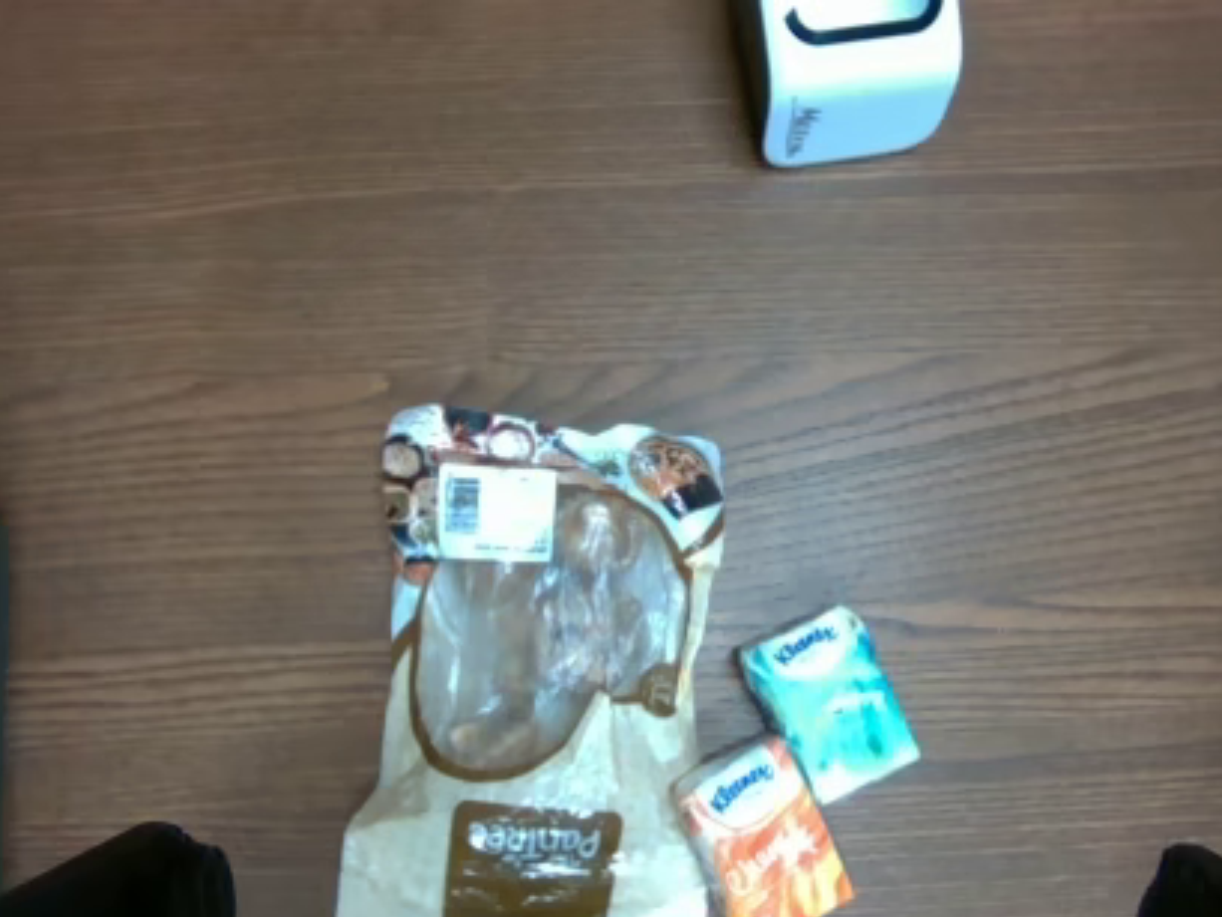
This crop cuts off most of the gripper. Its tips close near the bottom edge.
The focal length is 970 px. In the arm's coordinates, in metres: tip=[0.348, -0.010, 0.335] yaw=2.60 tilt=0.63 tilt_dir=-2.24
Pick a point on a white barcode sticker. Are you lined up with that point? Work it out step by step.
White barcode sticker: pixel (494, 497)
Spot straight below the gripper: (609, 744)
Gap right in the picture ≈ -0.052 m
Gap up in the picture ≈ 0.102 m
Picture right, in the arm's axes = (cos(yaw), sin(yaw)) = (cos(2.60), sin(2.60)) = (-0.857, 0.516)
Picture up, in the arm's axes = (-sin(yaw), cos(yaw)) = (-0.516, -0.857)
Move = gap right × picture right + gap up × picture up = -0.052 × (-0.857, 0.516) + 0.102 × (-0.516, -0.857) = (-0.008, -0.114) m
Target = tip + move = (0.348, -0.010) + (-0.008, -0.114) = (0.340, -0.124) m
Length of the move = √((-0.008)² + (-0.114)²) = 0.114 m
Lined up (within 0.02 m)? 0.114 ≥ 0.02, so no
